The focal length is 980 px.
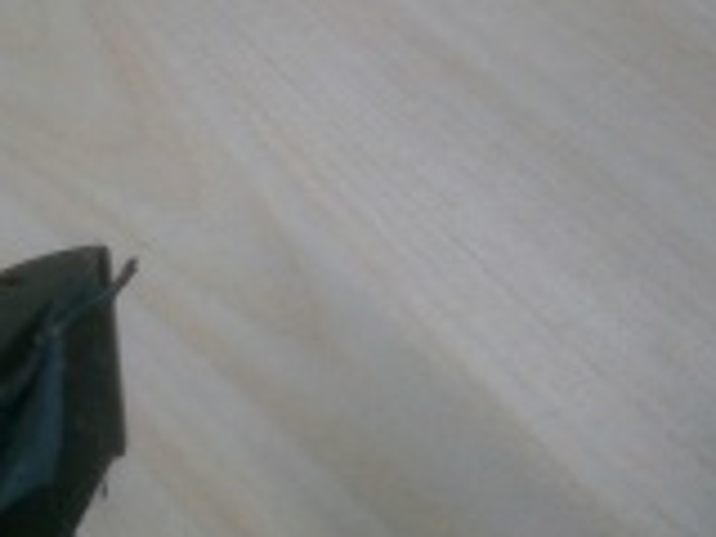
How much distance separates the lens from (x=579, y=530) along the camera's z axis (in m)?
0.119

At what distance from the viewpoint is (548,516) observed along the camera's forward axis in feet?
0.395

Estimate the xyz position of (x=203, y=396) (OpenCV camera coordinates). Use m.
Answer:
(-0.021, 0.017, 0.135)

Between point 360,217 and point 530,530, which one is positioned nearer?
point 530,530

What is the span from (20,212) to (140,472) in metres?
0.048

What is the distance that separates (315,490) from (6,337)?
0.059 metres

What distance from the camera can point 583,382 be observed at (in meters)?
0.127

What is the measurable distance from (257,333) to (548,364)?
0.133ft

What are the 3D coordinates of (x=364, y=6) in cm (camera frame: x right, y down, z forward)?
(0.1, -4.4, 16.1)

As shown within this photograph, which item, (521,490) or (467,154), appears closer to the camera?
(521,490)

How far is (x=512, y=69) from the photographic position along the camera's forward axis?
15.0 cm

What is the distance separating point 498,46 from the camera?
0.501 feet

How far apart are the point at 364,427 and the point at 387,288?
0.020 meters

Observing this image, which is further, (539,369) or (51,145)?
(51,145)

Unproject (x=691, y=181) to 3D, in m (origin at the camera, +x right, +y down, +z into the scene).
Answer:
(0.048, -0.013, 0.137)

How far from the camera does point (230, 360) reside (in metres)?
0.137

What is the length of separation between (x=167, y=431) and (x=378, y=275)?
0.118ft

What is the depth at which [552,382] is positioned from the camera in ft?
0.419

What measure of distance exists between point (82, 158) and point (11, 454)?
90mm

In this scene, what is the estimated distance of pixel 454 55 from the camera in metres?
0.153

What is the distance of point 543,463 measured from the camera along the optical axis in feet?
0.405
